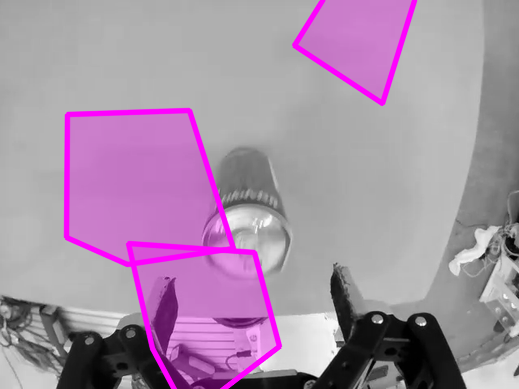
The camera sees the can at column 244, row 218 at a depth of 15.4 cm.
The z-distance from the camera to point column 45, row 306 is 51.9 cm.
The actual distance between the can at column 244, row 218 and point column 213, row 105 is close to 14.3 cm.
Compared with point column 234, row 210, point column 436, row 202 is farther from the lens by 15.5 cm.
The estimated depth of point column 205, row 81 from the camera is 24.5 cm.
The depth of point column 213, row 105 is 25.4 cm.
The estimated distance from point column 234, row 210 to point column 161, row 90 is 16.0 cm.
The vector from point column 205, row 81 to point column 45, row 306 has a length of 63.0 cm.
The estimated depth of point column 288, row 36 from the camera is 23.1 cm.
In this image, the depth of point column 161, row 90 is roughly 24.6 cm.
